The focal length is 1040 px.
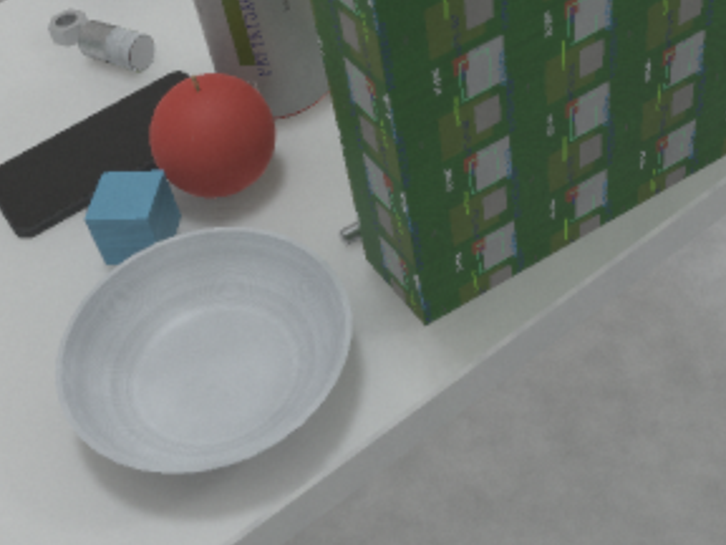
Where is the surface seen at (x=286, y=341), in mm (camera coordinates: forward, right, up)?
(515, -39, -34)

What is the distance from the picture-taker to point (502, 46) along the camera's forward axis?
1.385 ft

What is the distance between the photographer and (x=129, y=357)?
0.52 meters

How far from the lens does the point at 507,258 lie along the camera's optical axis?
1.688ft

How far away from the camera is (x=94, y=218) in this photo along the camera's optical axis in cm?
54.6

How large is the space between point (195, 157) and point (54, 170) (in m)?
0.12

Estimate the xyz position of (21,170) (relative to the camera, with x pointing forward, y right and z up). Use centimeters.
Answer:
(62.8, -21.4, 6.4)

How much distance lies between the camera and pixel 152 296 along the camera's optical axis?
1.747ft

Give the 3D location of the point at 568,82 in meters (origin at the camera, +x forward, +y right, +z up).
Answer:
(0.457, 0.088, 0.083)

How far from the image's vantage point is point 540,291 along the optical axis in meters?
0.52

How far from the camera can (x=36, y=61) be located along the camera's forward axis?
72.0 cm

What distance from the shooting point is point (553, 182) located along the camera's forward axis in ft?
1.63

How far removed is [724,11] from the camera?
1.590ft
